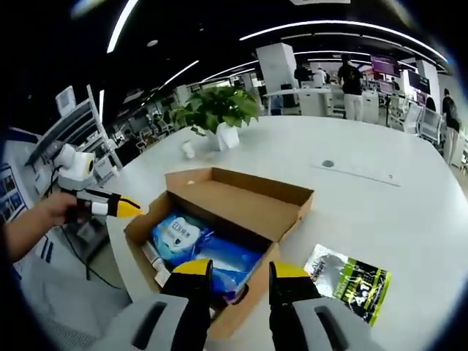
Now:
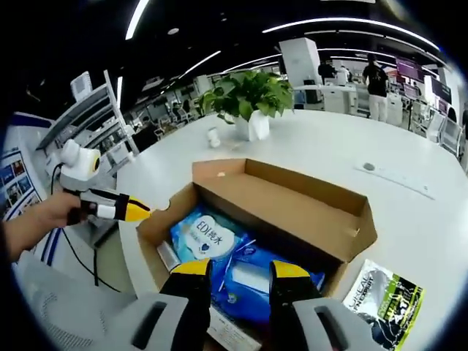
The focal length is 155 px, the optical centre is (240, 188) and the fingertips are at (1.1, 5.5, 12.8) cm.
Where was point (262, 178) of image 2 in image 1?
[226, 183]
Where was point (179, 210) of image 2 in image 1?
[157, 215]
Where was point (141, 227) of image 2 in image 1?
[128, 231]
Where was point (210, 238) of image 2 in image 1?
[181, 234]
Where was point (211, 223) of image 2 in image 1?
[183, 223]
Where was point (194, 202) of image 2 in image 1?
[169, 207]
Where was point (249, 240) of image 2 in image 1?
[209, 232]
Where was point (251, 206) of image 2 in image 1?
[213, 207]
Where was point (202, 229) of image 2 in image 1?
[176, 228]
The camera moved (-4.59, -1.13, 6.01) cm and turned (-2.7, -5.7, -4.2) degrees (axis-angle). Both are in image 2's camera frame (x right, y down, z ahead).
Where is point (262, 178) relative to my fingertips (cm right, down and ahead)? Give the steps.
Same point in image 1: (226, 183)
Lens distortion: small
Corrected for the turn = (226, 183) rotated by (2.7, 5.7, 4.2) degrees = (242, 175)
Shift in x = 242 - 262 = -20 px
Pixels from centre = 242 - 240 = 2 px
Depth = (focal length · move right - pixels from centre · move ahead) / shift = (155 · (-4.59) - 2 · 6.01) / (-20) = (-711.45 - 12.02) / (-20) = -723.47 / (-20) = 36.2 cm
Right of the camera ≈ 5.3 cm
Down from the camera ≈ -2.3 cm
Offset = (right, down, depth) - fingertips = (5.3, -2.3, 36.2) - (1.1, 5.5, 12.8) = (4.2, -7.8, 23.4) cm
If I closed now, would that point be between the fingertips? no
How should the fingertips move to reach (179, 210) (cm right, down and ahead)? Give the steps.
Same point in image 1: (157, 215)
Lens distortion: too large to triangulate
Estimated depth ≈ 29.1 cm
Right of the camera ≈ -12.1 cm
Down from the camera ≈ 4.5 cm
Offset = (right, down, depth) - fingertips = (-12.1, 4.5, 29.1) - (1.1, 5.5, 12.8) = (-13.2, -1.0, 16.3) cm
If I closed now, would that point be between the fingertips? no
